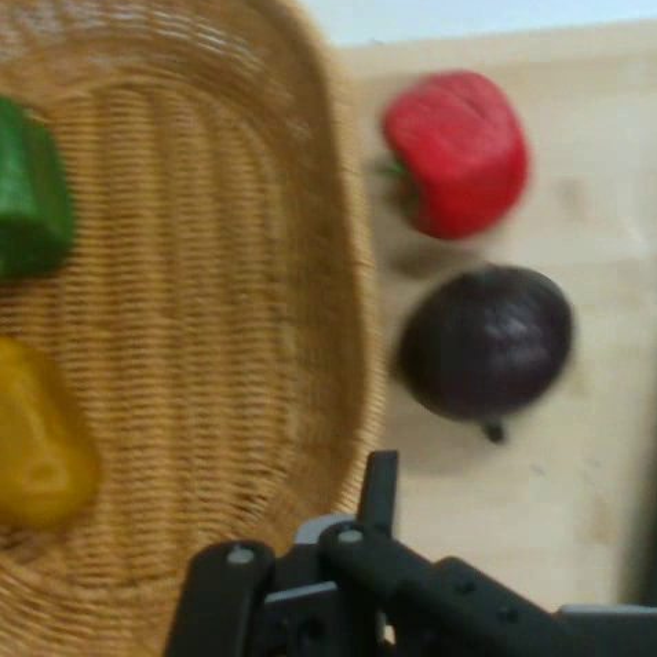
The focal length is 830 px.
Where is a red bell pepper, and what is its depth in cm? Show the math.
Location: (455, 132)
Edge pixels: (433, 76), (488, 226)
Size in pixels = √((488 - 433)² + (226 - 76)²) = 160 px
True size ≈ 7.5 cm
Distance from the camera = focal length × true size / size in pixels = 830 × 7.5 / 160 = 38.9 cm
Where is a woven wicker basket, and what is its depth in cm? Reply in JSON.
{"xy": [207, 325], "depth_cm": 41.7}
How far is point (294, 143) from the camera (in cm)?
43.1
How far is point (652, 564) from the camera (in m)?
0.38
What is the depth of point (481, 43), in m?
0.46
